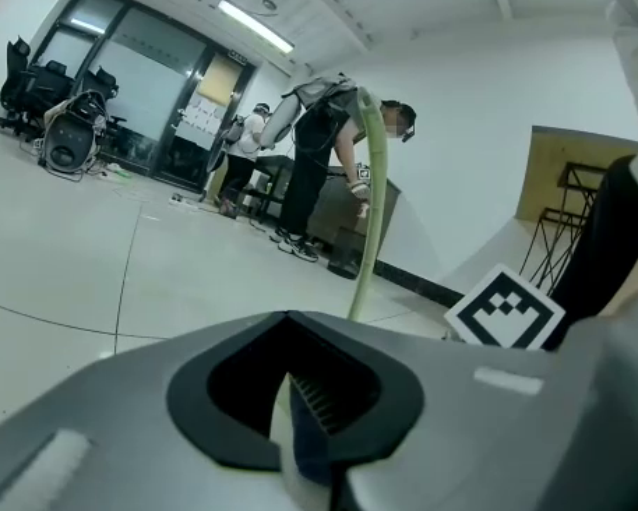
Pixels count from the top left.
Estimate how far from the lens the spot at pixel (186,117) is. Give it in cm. 235.8
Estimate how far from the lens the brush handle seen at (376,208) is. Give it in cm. 25.9
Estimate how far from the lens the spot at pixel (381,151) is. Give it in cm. 23.2
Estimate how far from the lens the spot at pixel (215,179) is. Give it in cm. 261.2
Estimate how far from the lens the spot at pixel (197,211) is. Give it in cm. 135.4
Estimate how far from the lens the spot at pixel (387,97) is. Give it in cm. 186.9
